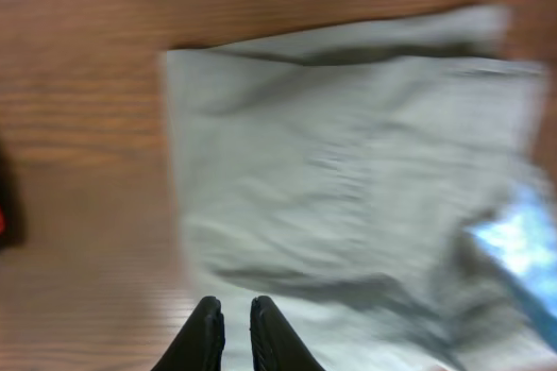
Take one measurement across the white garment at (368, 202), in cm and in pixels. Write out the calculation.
Real size: about 28.3 cm
Edge pixels: (180, 221), (507, 189)
Apparent size = sqrt((507 - 180)^2 + (221 - 189)^2) = 329 px
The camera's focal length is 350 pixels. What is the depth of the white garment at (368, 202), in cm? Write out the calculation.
Depth = focal length * real size / apparent size = 350 * 28.3 / 329 = 30.1 cm
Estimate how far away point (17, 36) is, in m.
0.301
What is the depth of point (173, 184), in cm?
30.3
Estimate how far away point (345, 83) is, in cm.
29.3
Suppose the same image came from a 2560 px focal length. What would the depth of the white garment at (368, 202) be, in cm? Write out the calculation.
Depth = focal length * real size / apparent size = 2560 * 28.3 / 329 = 220.2 cm
